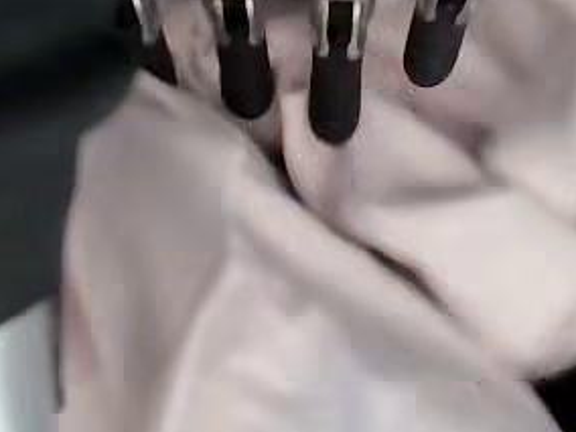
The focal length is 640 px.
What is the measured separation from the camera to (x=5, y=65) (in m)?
0.056

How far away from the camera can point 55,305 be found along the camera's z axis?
79 mm

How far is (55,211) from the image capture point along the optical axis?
6.9 cm

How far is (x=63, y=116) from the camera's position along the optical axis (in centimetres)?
6.0

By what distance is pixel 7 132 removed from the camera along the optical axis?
58 mm

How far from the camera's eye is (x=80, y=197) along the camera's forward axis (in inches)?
5.74

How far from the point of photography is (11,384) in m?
0.078

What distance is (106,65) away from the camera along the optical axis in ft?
0.204

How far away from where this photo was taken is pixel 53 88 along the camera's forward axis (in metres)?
0.059
